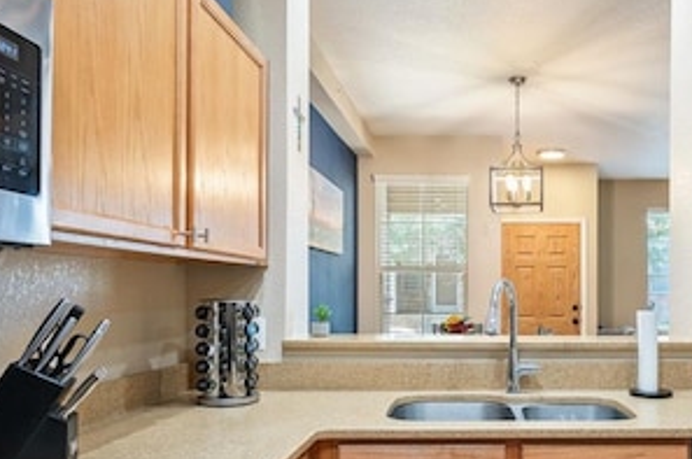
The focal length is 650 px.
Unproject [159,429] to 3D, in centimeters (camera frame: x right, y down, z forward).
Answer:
(-46, 52, 176)

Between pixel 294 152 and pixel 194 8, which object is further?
pixel 294 152

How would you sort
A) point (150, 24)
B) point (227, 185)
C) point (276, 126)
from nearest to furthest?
point (150, 24) → point (227, 185) → point (276, 126)

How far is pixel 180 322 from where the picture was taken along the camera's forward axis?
2.38m

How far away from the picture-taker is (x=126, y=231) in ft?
4.96

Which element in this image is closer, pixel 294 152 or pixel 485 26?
pixel 294 152

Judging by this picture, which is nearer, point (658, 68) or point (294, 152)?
point (294, 152)

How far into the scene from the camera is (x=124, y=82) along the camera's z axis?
1.54 m

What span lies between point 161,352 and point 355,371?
64 cm

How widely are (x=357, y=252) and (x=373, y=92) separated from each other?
6.48 feet

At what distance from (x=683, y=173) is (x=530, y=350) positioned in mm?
899

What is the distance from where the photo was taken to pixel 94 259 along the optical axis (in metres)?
1.91

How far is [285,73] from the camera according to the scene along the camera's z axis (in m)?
2.46

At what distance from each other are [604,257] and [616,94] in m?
3.51

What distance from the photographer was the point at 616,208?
7634 mm

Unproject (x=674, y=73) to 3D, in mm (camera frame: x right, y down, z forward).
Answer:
(1315, -626, 2485)

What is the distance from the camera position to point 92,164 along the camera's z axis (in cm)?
141

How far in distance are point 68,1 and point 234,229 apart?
83 cm

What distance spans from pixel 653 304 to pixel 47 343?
7504mm

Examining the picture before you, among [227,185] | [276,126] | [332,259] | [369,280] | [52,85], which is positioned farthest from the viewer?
[369,280]

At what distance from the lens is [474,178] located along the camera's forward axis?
21.2 ft

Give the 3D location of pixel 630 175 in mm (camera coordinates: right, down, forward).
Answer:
(3391, -644, 7386)

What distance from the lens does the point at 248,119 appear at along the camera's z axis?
2.20 meters
